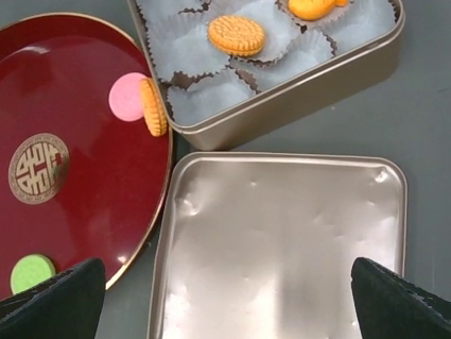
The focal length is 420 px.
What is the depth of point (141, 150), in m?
0.371
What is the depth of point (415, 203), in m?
0.309
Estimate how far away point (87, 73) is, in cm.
40.5
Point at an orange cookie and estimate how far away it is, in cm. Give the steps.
Pixel: (236, 35)
Endpoints: (208, 35), (264, 35)
Apparent span = 264 - 208 = 56 px
Physical span ≈ 4.7 cm
Depth = focal length × physical span / apparent span = 420 × 4.7 / 56 = 35.2 cm
